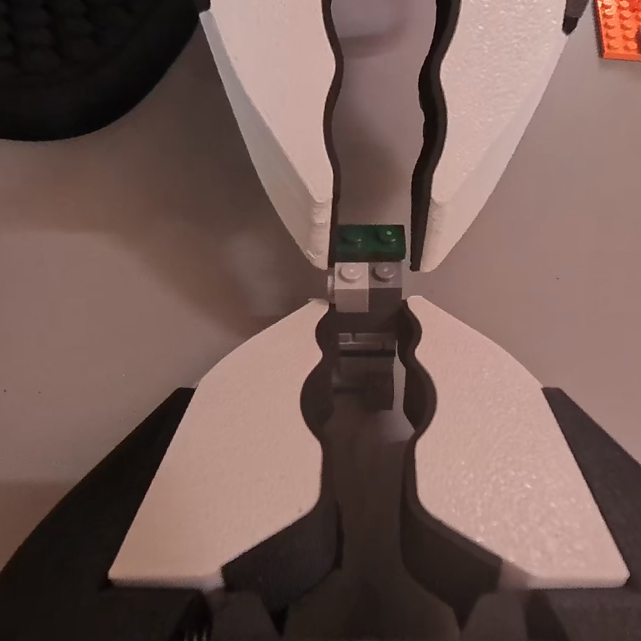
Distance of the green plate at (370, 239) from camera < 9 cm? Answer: No
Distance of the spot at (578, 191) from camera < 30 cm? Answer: Yes
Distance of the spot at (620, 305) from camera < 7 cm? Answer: No
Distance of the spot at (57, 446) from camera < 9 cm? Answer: No
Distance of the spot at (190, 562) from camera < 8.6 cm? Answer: Yes
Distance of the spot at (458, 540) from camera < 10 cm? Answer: Yes
